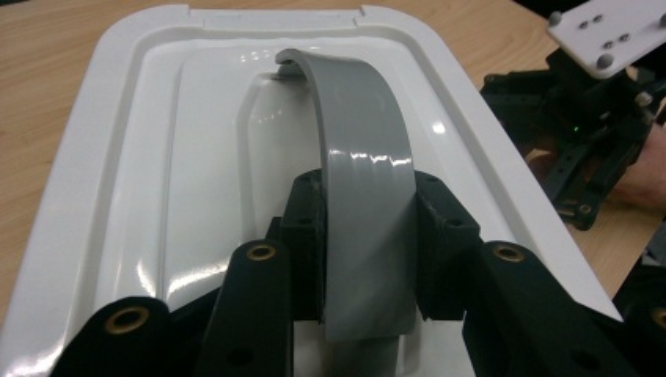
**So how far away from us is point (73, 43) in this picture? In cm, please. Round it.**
About 35 centimeters.

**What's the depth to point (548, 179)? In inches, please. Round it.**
About 8 inches.

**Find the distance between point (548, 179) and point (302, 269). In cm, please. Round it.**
About 20 centimeters.

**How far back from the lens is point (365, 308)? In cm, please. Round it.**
About 9 centimeters.

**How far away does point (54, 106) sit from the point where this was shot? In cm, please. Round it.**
About 30 centimeters.

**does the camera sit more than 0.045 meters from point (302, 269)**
Yes.

